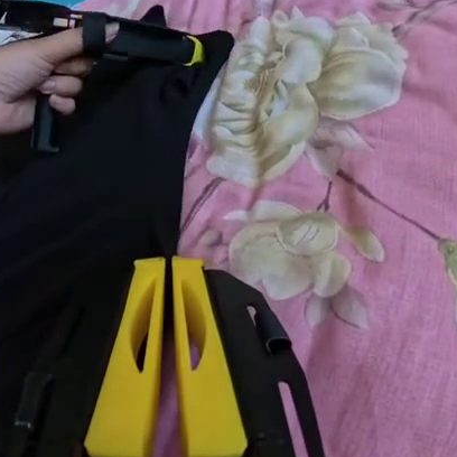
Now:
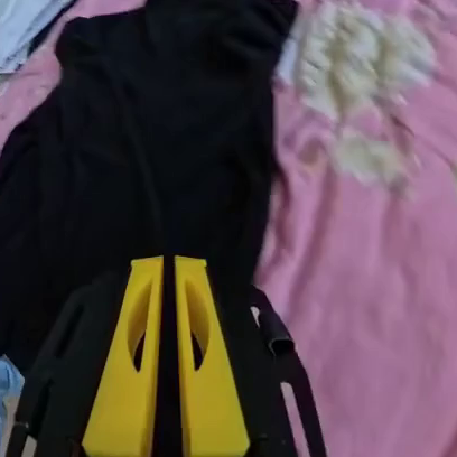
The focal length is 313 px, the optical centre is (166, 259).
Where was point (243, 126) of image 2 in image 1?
[128, 213]
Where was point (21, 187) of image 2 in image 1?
out of view
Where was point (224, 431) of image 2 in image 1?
on the gripper
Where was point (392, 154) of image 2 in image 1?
[339, 239]
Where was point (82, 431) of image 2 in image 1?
on the gripper
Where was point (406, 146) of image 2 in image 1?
[363, 221]
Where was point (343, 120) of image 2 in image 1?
[264, 187]
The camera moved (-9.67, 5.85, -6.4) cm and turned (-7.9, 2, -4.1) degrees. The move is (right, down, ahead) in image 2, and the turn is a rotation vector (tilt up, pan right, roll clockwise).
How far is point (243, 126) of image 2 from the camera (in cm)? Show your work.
In image 1: (128, 213)
Lens distortion: too large to triangulate
Depth by eye ~ 25.9 cm
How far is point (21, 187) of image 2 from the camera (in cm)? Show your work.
In image 1: out of view, so can't triangulate
Depth by eye ~ 36.9 cm
